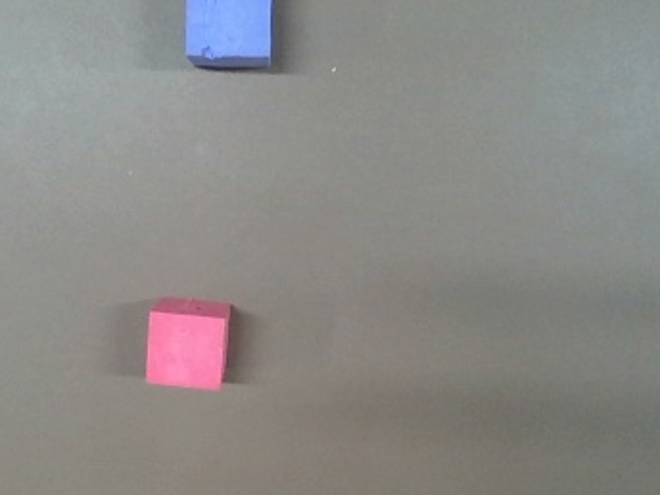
The spot at pixel (353, 100) is how far from the camera?
A) 24.2 in
B) 42.6 in
C) 7.8 in
D) 13.8 in
A
What is the distance between the spot at pixel (269, 426) and the spot at pixel (591, 45), measured point to point?
A) 9.3 in
B) 15.8 in
B
What depth would a depth sensor at the camera report for the spot at pixel (286, 353)?
A) 25.0 in
B) 11.6 in
A
Checking: how far is the spot at pixel (20, 449) from my camera right now?
A) 24.6 in
B) 5.3 in
C) 11.4 in
D) 53.0 in
A
Can you estimate how far the spot at pixel (20, 449) is from the spot at pixel (81, 70)?
A) 13.1 in
B) 7.6 in
A
Work out how far the spot at pixel (70, 160) is from the camera's viewpoint.
A) 47.2 in
B) 23.7 in
B
Tell me the distance between the camera and the spot at pixel (591, 45).
A) 114.4 in
B) 24.6 in
C) 53.1 in
B
